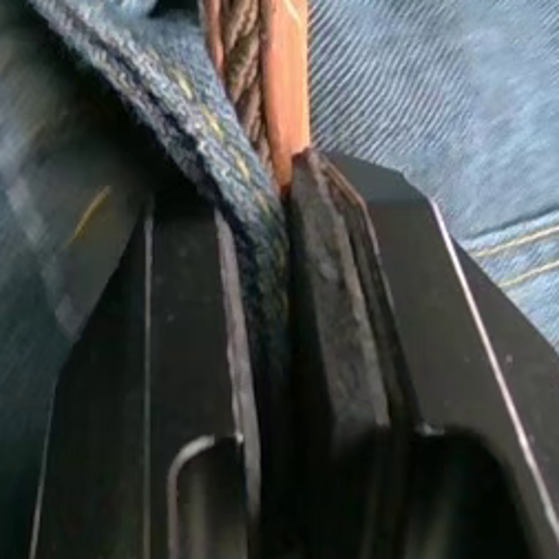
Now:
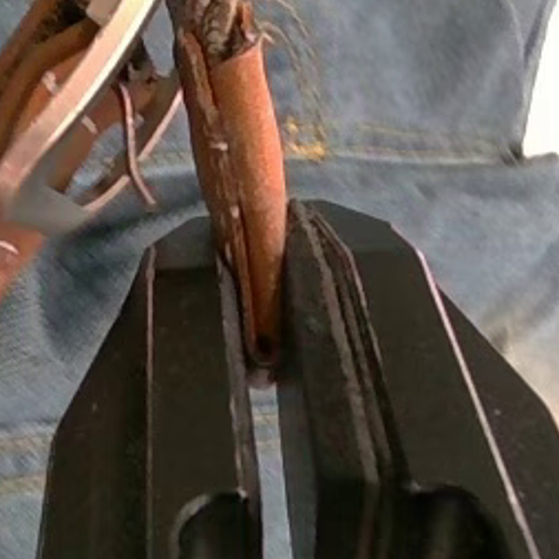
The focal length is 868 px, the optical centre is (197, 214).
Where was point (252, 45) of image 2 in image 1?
moved
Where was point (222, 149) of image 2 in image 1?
moved
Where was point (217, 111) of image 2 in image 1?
moved
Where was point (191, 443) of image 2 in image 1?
on the gripper
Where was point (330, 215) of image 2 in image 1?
on the gripper
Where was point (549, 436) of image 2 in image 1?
on the gripper
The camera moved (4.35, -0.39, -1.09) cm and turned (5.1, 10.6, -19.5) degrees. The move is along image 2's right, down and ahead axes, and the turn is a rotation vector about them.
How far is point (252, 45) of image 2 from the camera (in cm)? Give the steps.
Same point in image 1: it moved, so can't triangulate
Depth by eye ≈ 7.9 cm
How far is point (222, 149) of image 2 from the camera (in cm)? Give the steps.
Same point in image 1: it moved, so can't triangulate
Depth by eye ≈ 8.0 cm
